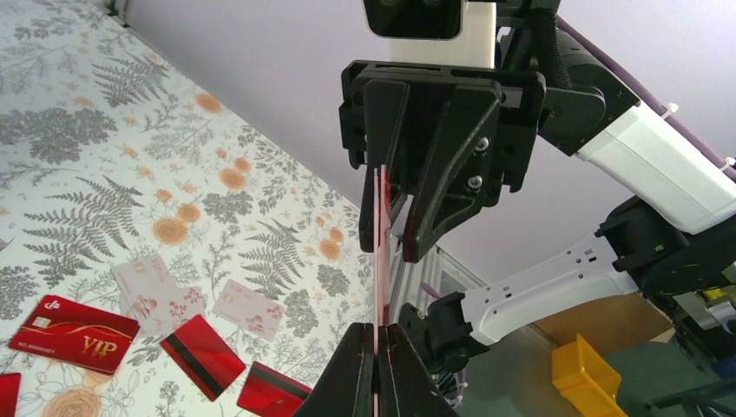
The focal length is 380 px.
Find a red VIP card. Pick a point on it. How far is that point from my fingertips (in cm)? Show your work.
Where the fingertips would meet: pixel (376, 343), depth ≈ 9.5 cm
Red VIP card: pixel (75, 334), depth ≈ 35.5 cm
Forward = object depth - fingertip depth = 35.5 - 9.5 = 26.0 cm
Right of the fingertips ≈ -28.3 cm
Down from the fingertips ≈ 8.6 cm
Straight-line distance = sqrt(forward^2 + right^2 + down^2) = sqrt(26.0^2 + (-28.3)^2 + 8.6^2) = 39.4 cm
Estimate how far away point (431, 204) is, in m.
0.14
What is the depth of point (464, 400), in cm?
61.9
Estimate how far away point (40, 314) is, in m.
0.35
